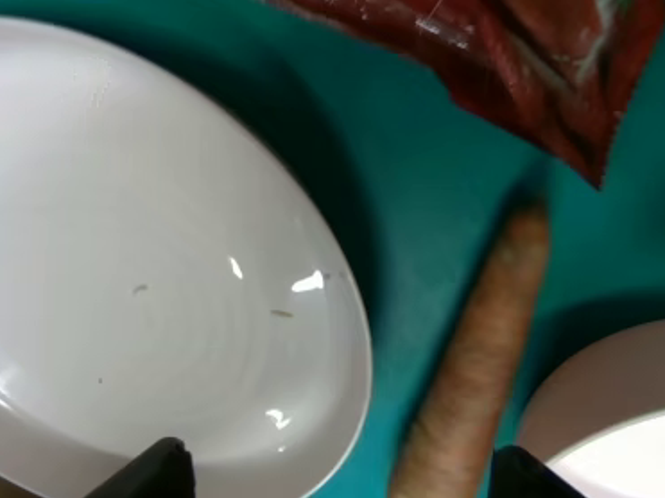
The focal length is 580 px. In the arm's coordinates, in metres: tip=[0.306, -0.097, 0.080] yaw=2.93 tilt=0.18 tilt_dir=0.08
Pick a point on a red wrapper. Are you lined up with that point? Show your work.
Red wrapper: pixel (529, 17)
Spot straight below the gripper: (390, 241)
Error right in the image: about 0.026 m
Error up in the image: about 0.064 m
Image right, in the arm's axes = (cos(yaw), sin(yaw)) = (cos(2.93), sin(2.93)) = (-0.978, 0.210)
Image up, in the arm's axes = (-sin(yaw), cos(yaw)) = (-0.210, -0.978)
Move = error right * image right + error up * image up = 0.026 * (-0.978, 0.210) + 0.064 * (-0.210, -0.978) = (-0.039, -0.057) m
Target = tip + move = (0.306, -0.097) + (-0.039, -0.057) = (0.267, -0.154) m
Length of the move = sqrt((-0.039)^2 + (-0.057)^2) = 0.069 m
Lined up (within 0.02 m)? 0.069 >= 0.02, so no
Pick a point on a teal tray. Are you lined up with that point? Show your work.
Teal tray: pixel (405, 169)
Spot straight below the gripper: (390, 241)
Error right in the image: about 0.003 m
Error up in the image: about 0.022 m
Image right, in the arm's axes = (cos(yaw), sin(yaw)) = (cos(2.93), sin(2.93)) = (-0.978, 0.210)
Image up, in the arm's axes = (-sin(yaw), cos(yaw)) = (-0.210, -0.978)
Move = error right * image right + error up * image up = 0.003 * (-0.978, 0.210) + 0.022 * (-0.210, -0.978) = (-0.008, -0.021) m
Target = tip + move = (0.306, -0.097) + (-0.008, -0.021) = (0.298, -0.118) m
Length of the move = sqrt((-0.008)^2 + (-0.021)^2) = 0.022 m
Lined up (within 0.02 m)? 0.022 >= 0.02, so no
